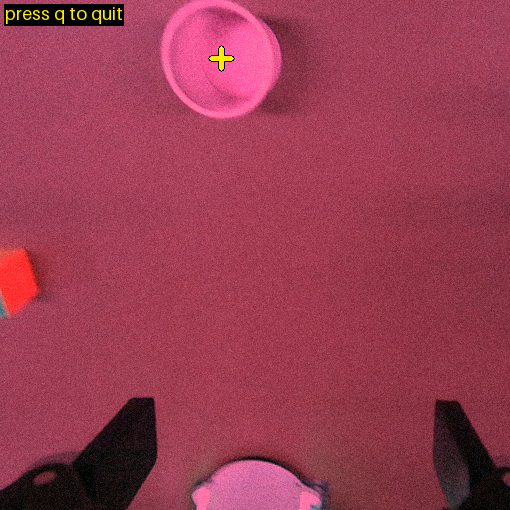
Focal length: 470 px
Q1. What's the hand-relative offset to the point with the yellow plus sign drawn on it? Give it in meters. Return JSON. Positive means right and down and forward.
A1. {"right_m": -0.091, "down_m": -0.222, "forward_m": 0.317}

